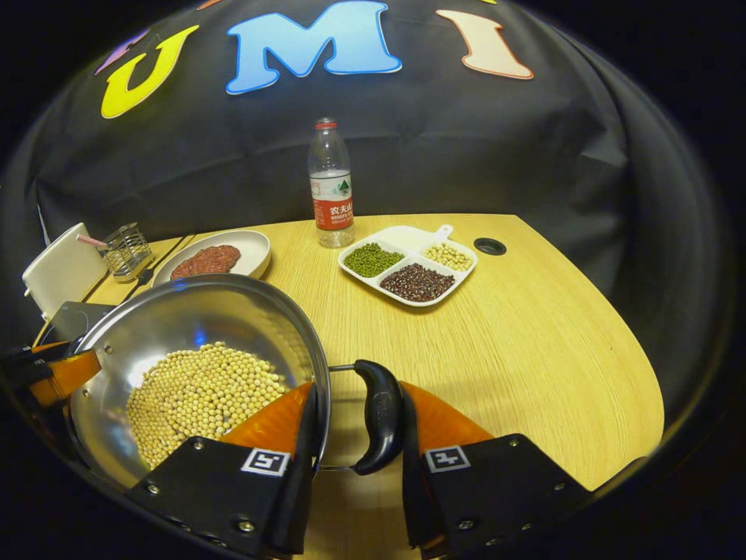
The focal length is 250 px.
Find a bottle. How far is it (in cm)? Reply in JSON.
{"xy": [327, 153], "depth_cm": 30.7}
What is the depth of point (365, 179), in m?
0.445
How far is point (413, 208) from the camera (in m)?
0.479
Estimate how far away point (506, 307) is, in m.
0.249
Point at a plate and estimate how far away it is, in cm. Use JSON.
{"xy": [407, 240], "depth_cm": 36.5}
